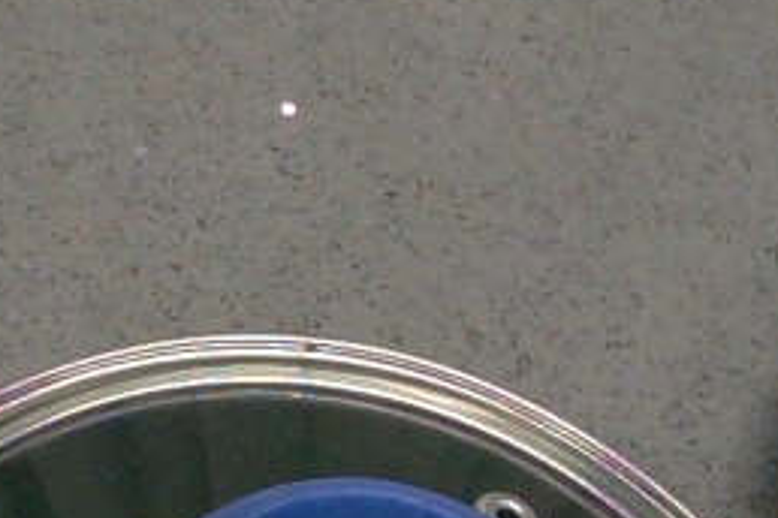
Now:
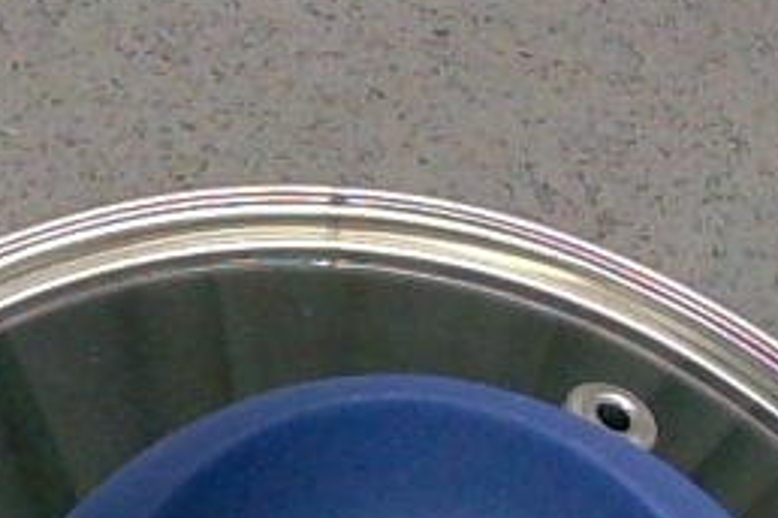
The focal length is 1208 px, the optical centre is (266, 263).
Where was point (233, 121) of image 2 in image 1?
[213, 264]
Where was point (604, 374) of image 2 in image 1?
[504, 486]
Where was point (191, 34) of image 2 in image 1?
[179, 187]
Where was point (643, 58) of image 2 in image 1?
[560, 223]
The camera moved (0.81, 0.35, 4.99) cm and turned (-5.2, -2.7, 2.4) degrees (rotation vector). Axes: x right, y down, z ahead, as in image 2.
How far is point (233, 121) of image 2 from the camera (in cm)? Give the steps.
Same point in image 1: (213, 264)
Lens distortion: small
With the camera's turn undone = (213, 264) rotated by (5.2, 2.7, -2.4) degrees = (268, 155)
Shift in x = 268 − 233 = 35 px
Pixels from centre = 268 − 266 = 2 px
Depth = (focal length × move right − pixels from centre × move ahead) ÷ shift = (1208 × 0.81 − 2 × 4.99) ÷ 35 = (978.48 − 9.98) ÷ 35 = 968.5 ÷ 35 = 27.7 cm
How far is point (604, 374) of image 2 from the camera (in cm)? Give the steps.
Same point in image 1: (504, 486)
Lens distortion: small
With the camera's turn undone = (504, 486) rotated by (5.2, 2.7, -2.4) degrees = (567, 365)
Shift in x = 567 − 604 = -37 px
Pixels from centre = 567 − 266 = 301 px
Depth = (focal length × move right − pixels from centre × move ahead) ÷ shift = (1208 × 0.81 − 301 × 4.99) ÷ (-37) = (978.48 − 1501.99) ÷ (-37) = -523.51 ÷ (-37) = 14.1 cm
